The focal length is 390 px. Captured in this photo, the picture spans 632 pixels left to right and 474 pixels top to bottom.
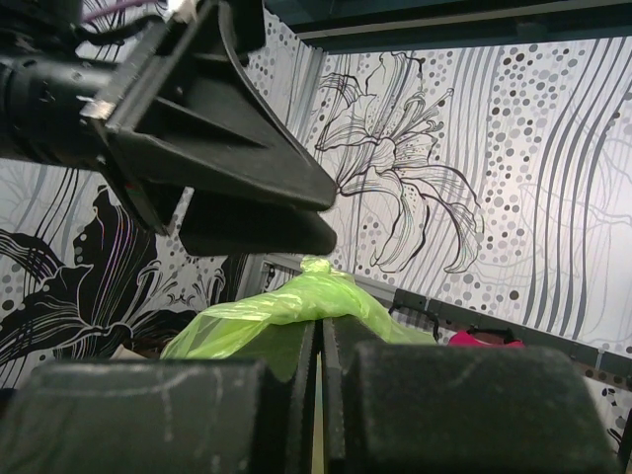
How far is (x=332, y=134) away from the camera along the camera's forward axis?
93.3cm

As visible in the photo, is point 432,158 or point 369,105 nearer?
point 432,158

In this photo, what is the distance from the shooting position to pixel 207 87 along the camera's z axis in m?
0.161

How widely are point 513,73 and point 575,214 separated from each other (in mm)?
295

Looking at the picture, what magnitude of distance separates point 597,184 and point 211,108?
26.86 inches

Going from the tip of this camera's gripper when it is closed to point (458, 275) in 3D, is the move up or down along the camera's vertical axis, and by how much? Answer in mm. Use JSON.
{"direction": "down", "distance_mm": 43}

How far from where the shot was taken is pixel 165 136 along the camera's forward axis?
0.470ft

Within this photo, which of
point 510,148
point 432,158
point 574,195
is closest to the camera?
point 574,195

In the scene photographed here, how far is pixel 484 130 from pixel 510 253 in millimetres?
241

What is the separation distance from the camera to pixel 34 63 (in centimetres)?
16.9

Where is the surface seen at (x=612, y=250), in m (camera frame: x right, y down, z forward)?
(0.462, 0.012, 0.593)

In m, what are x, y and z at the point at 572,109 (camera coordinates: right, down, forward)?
(0.441, -0.231, 0.657)

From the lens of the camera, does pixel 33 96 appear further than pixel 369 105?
No

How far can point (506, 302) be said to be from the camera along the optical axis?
66.6 cm

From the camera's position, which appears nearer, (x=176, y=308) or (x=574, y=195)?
(x=574, y=195)

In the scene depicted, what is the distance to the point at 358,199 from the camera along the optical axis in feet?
2.833

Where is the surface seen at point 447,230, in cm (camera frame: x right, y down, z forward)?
(25.2, -2.3, 74.3)

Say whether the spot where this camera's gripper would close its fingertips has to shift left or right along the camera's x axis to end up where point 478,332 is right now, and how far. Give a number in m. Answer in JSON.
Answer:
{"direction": "right", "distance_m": 0.266}

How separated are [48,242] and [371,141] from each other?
2.138 ft

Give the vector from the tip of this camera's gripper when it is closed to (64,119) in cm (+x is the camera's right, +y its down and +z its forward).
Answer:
(-11.1, -7.2, 1.7)

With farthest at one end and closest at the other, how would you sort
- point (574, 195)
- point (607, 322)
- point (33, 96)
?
point (574, 195) → point (607, 322) → point (33, 96)

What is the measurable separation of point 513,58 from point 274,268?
0.682 metres

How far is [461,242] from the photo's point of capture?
2.380ft

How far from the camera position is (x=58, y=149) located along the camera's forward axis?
0.576 ft

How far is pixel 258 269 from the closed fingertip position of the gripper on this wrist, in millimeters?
840

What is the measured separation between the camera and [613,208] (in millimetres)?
601

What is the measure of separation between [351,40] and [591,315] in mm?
808
